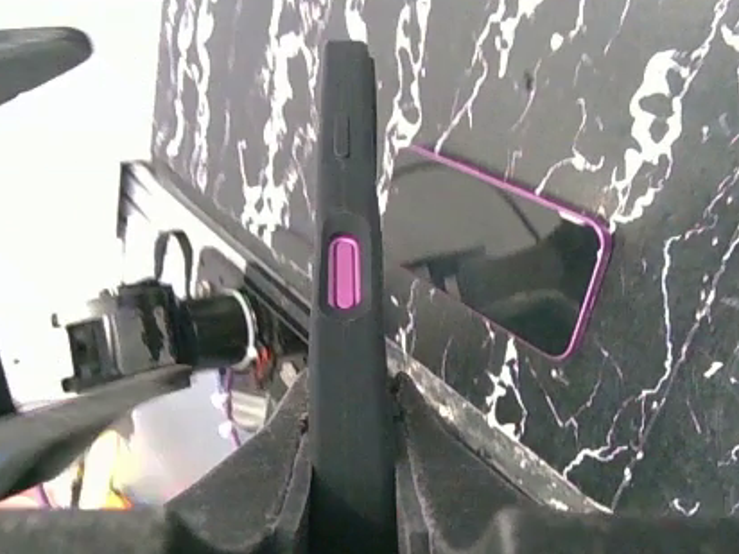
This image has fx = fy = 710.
Operator: what is distance of the surface at <112, 131> to the camera
A: 76 cm
B: 37 cm
C: 18 cm
D: 156 cm
Robot: A: 76 cm
Operator: Which object lies further away from the lens, the surface at <675, 382> or the surface at <296, 43>?
A: the surface at <296, 43>
B: the surface at <675, 382>
Robot: A: the surface at <296, 43>
Operator: The surface at <592, 83> is how far from the camera?
A: 32 cm
B: 131 cm
C: 64 cm
D: 16 cm
Robot: A: 32 cm
Operator: Say whether the surface at <74, 384> sits closer to the lens than the surface at <300, 400> does.
A: Yes
B: No
Robot: B: No
Operator: Along the viewing direction, how far away is the surface at <542, 330>?
A: 17 cm
B: 35 cm
C: 4 cm
D: 9 cm
Robot: B: 35 cm
